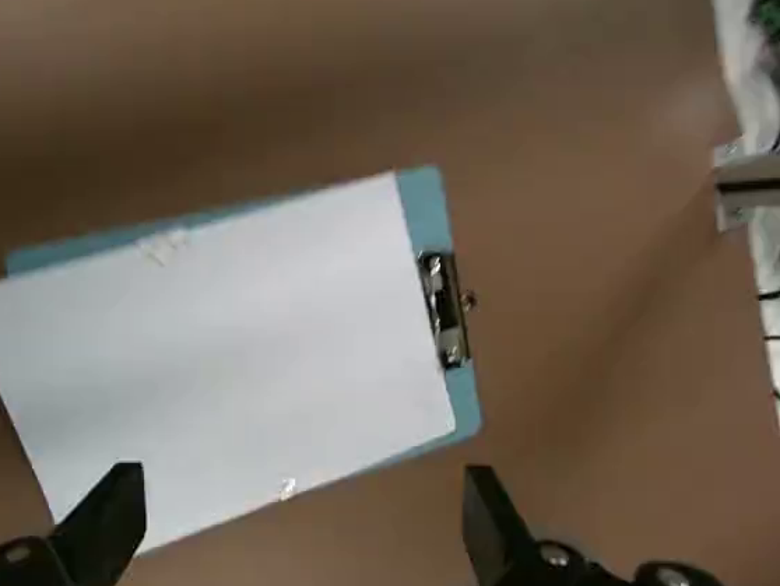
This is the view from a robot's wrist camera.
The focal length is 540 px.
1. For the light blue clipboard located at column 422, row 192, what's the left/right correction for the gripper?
right 7.0 cm
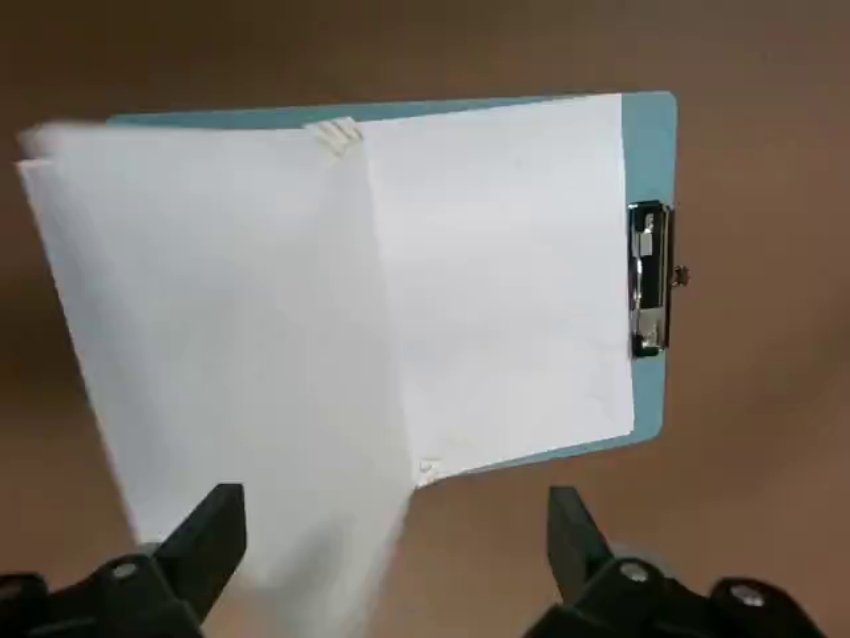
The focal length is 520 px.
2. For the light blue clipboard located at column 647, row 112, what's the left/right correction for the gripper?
right 13.4 cm
